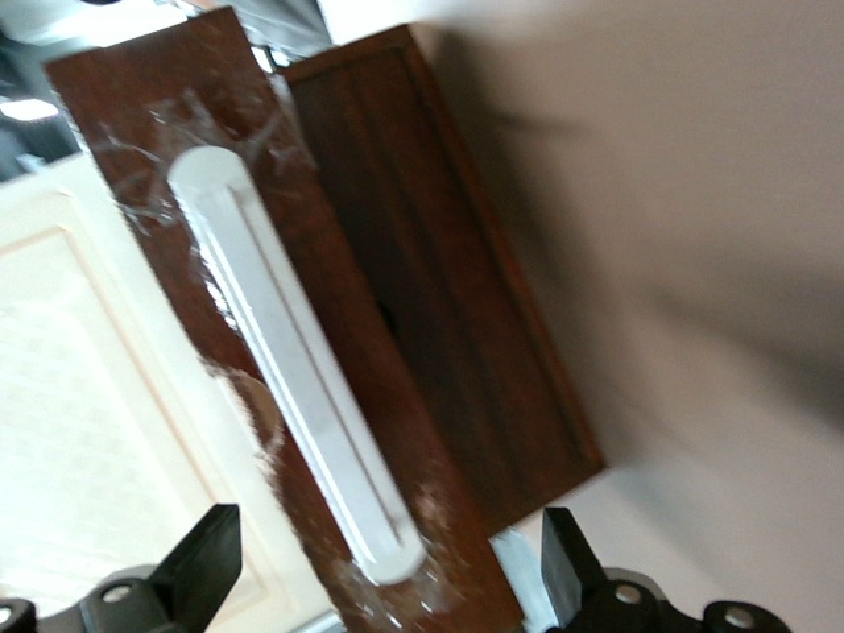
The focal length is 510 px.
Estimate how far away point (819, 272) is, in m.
0.157
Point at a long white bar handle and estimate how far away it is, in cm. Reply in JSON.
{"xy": [241, 249], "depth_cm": 19.9}
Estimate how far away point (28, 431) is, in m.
0.306
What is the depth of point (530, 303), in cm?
36.9
